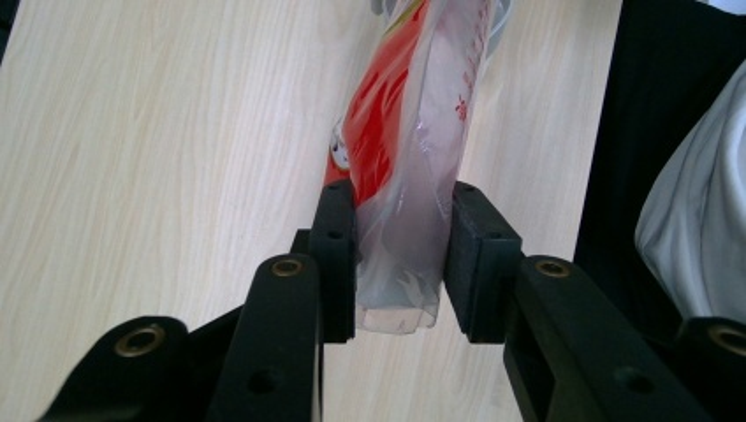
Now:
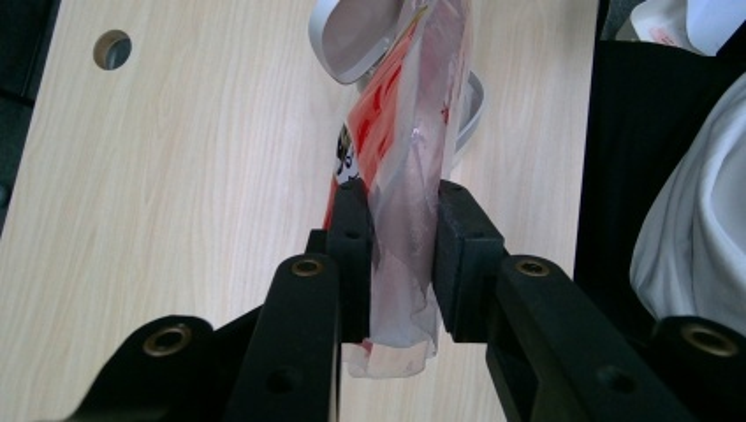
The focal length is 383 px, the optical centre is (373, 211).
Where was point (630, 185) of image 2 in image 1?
[646, 143]
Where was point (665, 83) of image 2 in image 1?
[695, 38]
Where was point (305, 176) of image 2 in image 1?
[306, 100]
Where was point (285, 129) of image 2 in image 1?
[290, 48]
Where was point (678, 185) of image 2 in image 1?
[697, 142]
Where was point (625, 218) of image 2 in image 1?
[636, 177]
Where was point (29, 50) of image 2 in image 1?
out of view
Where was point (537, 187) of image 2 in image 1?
[551, 127]
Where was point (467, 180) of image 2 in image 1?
[478, 115]
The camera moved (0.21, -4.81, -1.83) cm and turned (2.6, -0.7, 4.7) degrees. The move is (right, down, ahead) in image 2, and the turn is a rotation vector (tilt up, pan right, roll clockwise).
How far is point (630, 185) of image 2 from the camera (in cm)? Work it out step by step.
In image 1: (646, 143)
Lens distortion: small
Without the rotation = (646, 143) rotated by (-2.6, 0.7, -4.7) degrees = (645, 138)
Disparity in y = 138 - 185 = -47 px
Pixels from centre = 138 - 211 = -73 px
Depth = (focal length * move down - pixels from centre * move ahead) / disparity = (383 * (-4.81) - (-73) * (-1.83)) / (-47) = (-1842.23 - 133.59) / (-47) = -1975.82 / (-47) = 42.0 cm
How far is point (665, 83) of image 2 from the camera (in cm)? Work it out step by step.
In image 1: (695, 38)
Lens distortion: small
Without the rotation = (695, 38) rotated by (-2.6, 0.7, -4.7) degrees = (682, 31)
Disparity in y = 31 - 83 = -52 px
Pixels from centre = 31 - 211 = -180 px
Depth = (focal length * move down - pixels from centre * move ahead) / disparity = (383 * (-4.81) - (-180) * (-1.83)) / (-52) = (-1842.23 - 329.4) / (-52) = -2171.63 / (-52) = 41.8 cm
